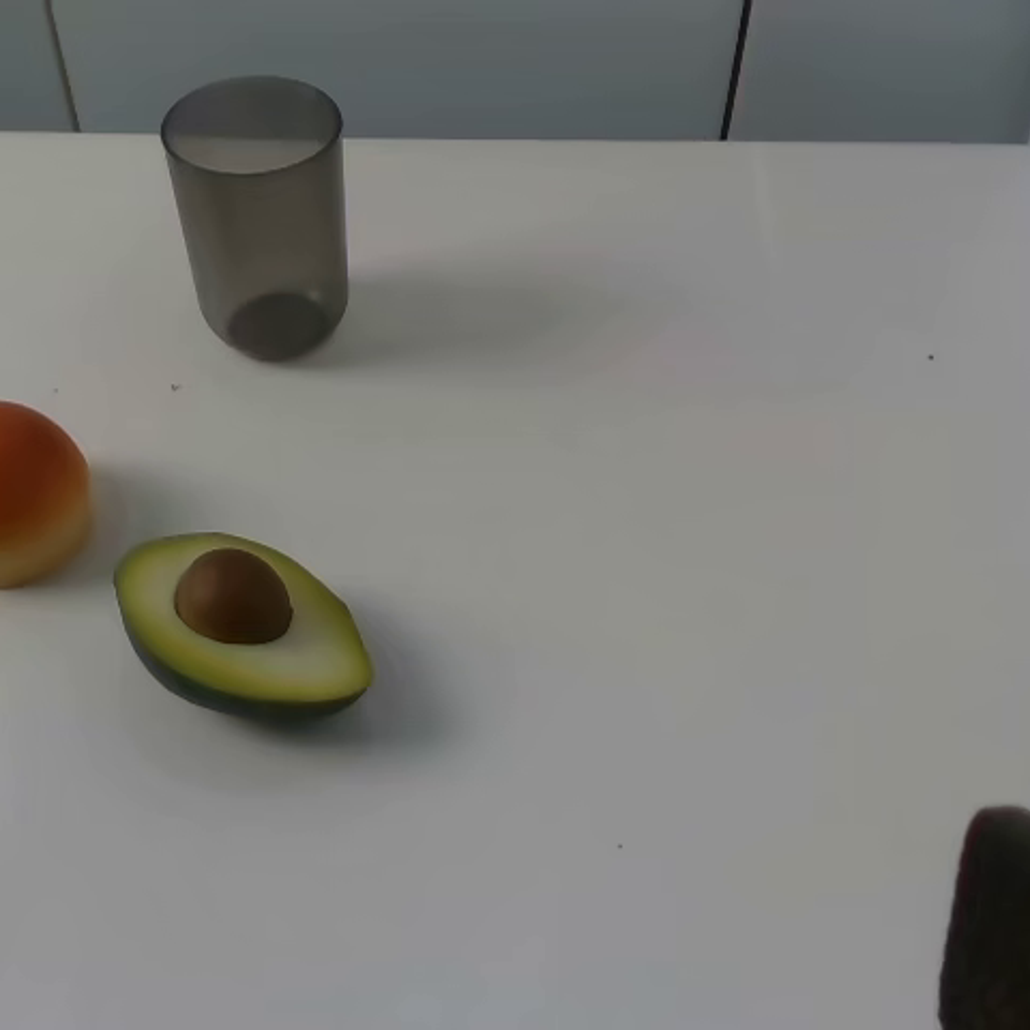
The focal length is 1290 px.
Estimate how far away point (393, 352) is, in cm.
56.1
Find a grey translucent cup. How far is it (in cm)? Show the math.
Pixel: (260, 198)
Edges: (250, 77), (259, 358)
Span in the image = √((259 − 250)² + (358 − 77)²) = 281 px
Real span ≈ 11.5 cm
Depth = focal length × real span ÷ span in the image = 1290 × 11.5 ÷ 281 = 52.8 cm
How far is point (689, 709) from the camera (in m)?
0.43
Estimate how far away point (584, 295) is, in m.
0.58
